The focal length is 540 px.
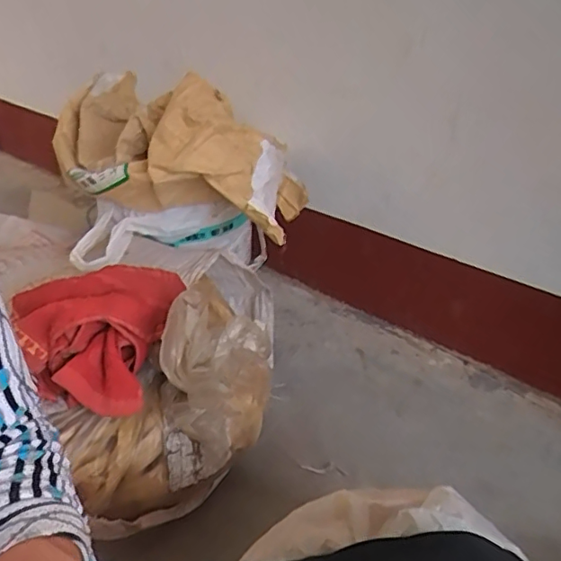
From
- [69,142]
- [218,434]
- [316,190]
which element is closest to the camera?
[218,434]

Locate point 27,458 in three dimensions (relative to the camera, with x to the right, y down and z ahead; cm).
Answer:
(-13.8, 9.7, 29.3)

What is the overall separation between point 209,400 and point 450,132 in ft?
2.191

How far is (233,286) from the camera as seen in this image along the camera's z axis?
1.017 m

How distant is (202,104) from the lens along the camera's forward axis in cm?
82.4

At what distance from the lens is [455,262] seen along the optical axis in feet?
3.446

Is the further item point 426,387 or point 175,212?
point 426,387

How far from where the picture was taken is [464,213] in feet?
3.310

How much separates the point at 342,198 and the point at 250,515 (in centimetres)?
68.0

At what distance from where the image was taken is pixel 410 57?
0.926m

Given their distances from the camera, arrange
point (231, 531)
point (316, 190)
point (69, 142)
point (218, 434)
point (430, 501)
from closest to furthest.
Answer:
point (430, 501), point (218, 434), point (231, 531), point (69, 142), point (316, 190)

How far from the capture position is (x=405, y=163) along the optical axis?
1.144 metres

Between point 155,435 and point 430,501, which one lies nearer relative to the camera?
point 430,501

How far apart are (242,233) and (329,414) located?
399 millimetres

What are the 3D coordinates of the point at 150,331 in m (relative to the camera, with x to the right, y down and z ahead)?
(-0.166, 0.065, 0.689)

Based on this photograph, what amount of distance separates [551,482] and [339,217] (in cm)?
63.7

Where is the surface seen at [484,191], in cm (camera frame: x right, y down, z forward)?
(35.6, -15.7, 94.0)

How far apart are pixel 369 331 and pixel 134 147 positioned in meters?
0.617

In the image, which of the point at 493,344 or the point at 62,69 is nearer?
the point at 493,344

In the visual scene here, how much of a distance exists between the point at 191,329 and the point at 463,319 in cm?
66.4

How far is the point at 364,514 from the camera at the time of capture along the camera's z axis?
1.680ft

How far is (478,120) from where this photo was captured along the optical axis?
0.864 metres

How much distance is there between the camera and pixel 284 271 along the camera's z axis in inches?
52.60
